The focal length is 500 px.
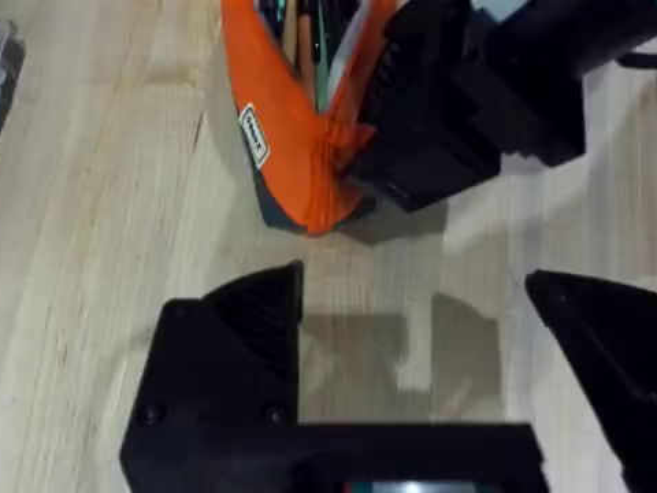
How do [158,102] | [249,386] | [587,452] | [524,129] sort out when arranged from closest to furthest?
[249,386]
[524,129]
[587,452]
[158,102]

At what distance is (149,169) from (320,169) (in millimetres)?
142

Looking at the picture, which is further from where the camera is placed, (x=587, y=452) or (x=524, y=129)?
(x=587, y=452)

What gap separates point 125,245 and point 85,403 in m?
0.104

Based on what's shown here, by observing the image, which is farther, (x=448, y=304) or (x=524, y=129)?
(x=448, y=304)

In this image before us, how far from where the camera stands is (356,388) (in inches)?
12.62

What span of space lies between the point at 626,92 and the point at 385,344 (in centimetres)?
26.8

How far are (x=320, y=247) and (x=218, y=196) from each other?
8.0cm

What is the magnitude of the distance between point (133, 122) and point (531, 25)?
275 millimetres

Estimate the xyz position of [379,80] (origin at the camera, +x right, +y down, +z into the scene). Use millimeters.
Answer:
(28, -92, 278)

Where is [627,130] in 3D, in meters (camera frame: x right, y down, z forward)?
(0.221, -0.086, 0.383)

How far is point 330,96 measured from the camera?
0.271m

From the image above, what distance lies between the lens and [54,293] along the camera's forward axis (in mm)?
321

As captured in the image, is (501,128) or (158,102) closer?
(501,128)

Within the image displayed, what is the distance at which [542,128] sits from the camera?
186 mm

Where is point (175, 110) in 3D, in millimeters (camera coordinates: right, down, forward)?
(-112, -99, 360)

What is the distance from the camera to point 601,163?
1.228 ft

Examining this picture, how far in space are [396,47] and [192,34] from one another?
0.181 metres

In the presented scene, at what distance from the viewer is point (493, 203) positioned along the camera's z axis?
36.0 centimetres

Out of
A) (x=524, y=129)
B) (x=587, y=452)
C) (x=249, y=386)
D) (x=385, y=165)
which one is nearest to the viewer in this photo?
(x=249, y=386)

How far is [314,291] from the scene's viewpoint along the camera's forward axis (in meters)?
0.334

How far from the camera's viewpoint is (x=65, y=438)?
299 mm

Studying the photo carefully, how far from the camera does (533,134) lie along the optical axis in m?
0.191
